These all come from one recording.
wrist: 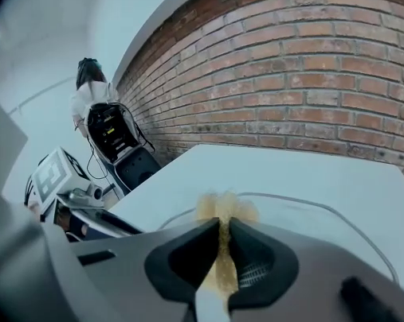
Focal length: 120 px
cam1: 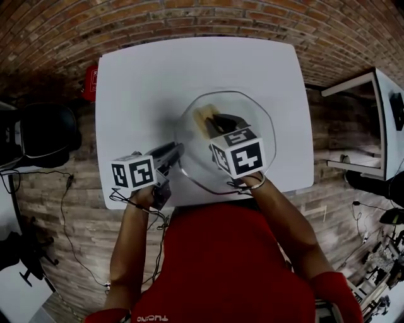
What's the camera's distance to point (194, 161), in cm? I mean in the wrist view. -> 46.0 centimetres
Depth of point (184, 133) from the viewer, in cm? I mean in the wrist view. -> 86.0 centimetres
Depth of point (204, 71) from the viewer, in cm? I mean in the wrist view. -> 50.1 centimetres
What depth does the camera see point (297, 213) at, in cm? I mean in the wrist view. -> 16.8 centimetres
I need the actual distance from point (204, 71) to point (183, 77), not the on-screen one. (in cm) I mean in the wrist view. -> 16.3 centimetres
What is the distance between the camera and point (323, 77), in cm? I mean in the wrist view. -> 21.1 centimetres
